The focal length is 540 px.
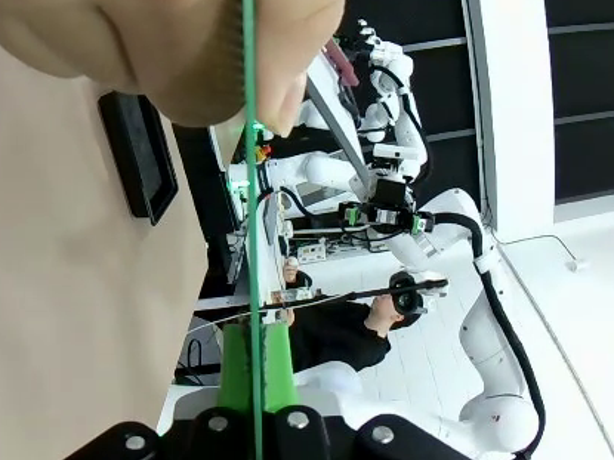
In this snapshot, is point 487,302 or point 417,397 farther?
point 417,397

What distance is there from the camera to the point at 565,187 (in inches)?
195.98

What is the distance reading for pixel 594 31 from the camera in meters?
4.286

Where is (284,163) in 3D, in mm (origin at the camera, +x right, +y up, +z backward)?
(-81, 247, -1980)

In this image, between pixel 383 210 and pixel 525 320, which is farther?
pixel 525 320

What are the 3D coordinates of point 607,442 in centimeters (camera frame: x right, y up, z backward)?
(170.7, -119.7, -252.7)

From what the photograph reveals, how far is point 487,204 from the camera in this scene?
5051 millimetres

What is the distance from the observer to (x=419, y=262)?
97.5 cm

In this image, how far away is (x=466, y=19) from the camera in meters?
4.317

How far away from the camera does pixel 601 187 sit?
4984mm

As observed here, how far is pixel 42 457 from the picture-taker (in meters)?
0.376

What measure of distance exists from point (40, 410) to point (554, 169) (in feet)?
16.550

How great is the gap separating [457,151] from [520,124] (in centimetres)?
67.0

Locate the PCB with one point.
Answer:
[250, 142]

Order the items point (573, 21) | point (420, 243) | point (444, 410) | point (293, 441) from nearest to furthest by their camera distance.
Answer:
1. point (293, 441)
2. point (420, 243)
3. point (444, 410)
4. point (573, 21)

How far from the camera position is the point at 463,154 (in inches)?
193.82

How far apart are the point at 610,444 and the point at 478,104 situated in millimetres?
3149

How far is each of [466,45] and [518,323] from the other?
2.424m
